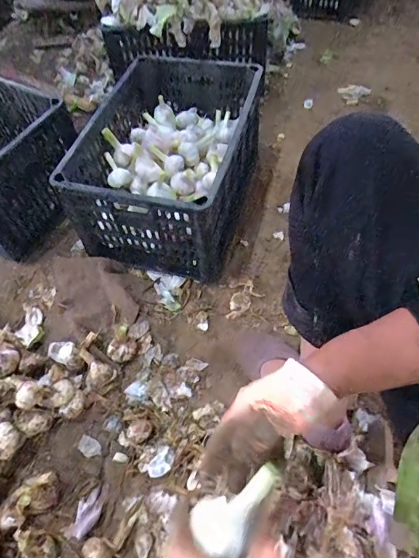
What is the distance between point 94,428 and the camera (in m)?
0.656

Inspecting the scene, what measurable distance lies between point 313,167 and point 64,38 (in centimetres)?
141.2

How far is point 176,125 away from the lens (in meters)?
0.932

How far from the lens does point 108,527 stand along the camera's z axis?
0.593 meters

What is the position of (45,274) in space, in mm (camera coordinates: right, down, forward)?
(-360, -10, 837)

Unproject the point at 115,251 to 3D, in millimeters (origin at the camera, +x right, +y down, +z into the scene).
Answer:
(-201, -59, 815)

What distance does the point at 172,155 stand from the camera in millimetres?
820

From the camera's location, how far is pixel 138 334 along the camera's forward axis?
750 millimetres

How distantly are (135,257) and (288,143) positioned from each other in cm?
54.2

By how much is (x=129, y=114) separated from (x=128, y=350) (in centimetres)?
53.0

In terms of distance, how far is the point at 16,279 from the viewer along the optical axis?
2.795 ft

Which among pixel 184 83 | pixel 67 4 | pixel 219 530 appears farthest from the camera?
pixel 67 4

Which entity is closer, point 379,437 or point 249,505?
point 249,505

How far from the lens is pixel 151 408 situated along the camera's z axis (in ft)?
2.206

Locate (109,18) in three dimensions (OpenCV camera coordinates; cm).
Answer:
(-25.7, -67.3, 98.7)

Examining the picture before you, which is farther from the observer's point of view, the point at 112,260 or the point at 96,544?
the point at 112,260

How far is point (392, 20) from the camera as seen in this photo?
1312mm

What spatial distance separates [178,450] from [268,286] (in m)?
0.366

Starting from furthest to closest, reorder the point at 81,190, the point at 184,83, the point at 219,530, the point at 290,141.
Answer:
the point at 290,141
the point at 184,83
the point at 81,190
the point at 219,530

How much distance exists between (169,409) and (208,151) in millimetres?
548

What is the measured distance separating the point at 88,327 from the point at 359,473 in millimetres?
528

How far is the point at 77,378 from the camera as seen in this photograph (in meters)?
0.700

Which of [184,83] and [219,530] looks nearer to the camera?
[219,530]
